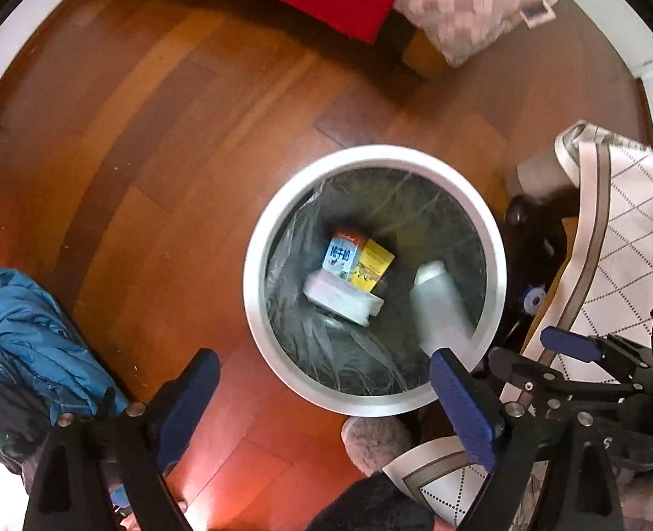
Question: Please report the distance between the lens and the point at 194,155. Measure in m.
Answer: The depth is 0.466 metres.

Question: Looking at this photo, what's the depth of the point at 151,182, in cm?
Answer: I'd estimate 45.9 centimetres.

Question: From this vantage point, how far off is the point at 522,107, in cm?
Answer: Around 53.6 centimetres.

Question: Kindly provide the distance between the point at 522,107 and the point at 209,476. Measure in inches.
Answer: I'd say 48.5 inches.

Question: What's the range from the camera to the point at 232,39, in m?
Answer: Approximately 0.460 metres.

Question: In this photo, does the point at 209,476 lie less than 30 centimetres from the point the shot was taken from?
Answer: No

